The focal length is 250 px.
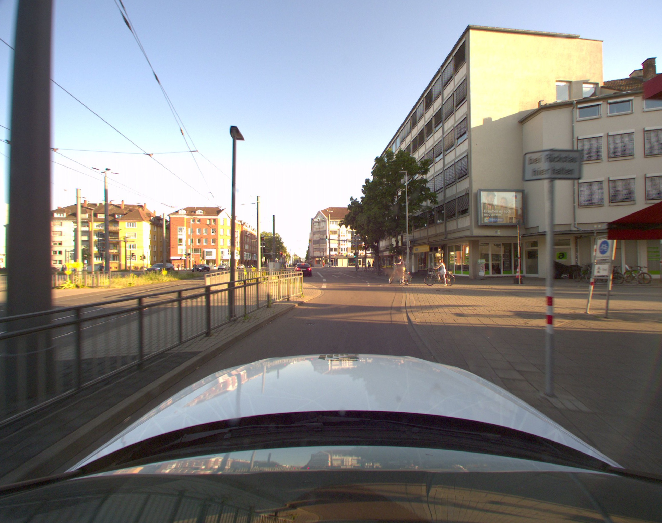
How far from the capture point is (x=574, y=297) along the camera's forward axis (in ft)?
33.6

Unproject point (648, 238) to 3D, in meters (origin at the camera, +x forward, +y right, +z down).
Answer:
(5.09, 6.42, -0.43)

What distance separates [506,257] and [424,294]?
609 inches

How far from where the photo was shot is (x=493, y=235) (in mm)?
19519

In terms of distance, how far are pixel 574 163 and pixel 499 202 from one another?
19630mm

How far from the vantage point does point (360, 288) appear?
13.6 meters

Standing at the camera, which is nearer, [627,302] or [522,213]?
[627,302]

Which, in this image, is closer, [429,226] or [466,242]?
[466,242]

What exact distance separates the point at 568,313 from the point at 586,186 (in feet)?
55.0

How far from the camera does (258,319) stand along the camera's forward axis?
5930mm

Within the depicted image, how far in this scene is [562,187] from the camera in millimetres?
17900

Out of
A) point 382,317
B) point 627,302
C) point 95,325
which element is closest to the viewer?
point 95,325

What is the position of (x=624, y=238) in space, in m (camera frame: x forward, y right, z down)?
(5.03, 5.87, -0.44)

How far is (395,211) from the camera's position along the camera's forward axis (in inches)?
844

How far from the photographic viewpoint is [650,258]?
1653 centimetres

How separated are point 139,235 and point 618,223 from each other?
9440cm

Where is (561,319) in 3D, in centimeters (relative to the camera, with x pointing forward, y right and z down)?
(607, 553, 144)

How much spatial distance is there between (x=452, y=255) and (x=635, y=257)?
11.3 m

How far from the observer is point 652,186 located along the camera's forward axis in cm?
1649

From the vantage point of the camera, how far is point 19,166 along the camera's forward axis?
8.54 feet

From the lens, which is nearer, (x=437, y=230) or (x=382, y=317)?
(x=382, y=317)

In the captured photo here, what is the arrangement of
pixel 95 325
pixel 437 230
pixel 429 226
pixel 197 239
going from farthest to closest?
pixel 197 239
pixel 429 226
pixel 437 230
pixel 95 325

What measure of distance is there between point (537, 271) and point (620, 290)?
6.58 metres
